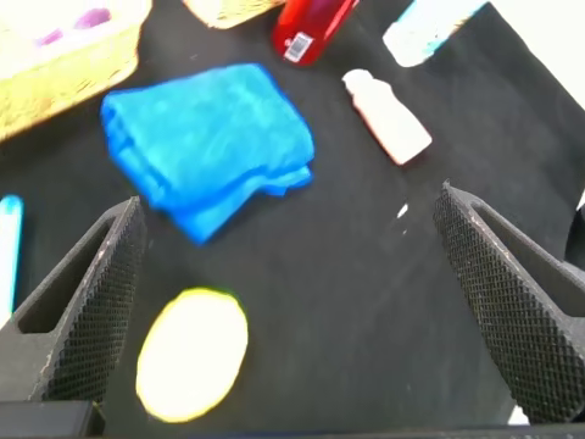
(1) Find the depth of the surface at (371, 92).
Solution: 43.2 centimetres
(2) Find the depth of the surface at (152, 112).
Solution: 28.4 centimetres
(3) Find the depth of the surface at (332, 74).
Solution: 45.2 centimetres
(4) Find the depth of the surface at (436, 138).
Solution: 49.2 centimetres
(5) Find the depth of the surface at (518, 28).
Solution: 71.0 centimetres
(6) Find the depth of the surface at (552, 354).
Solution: 8.0 centimetres
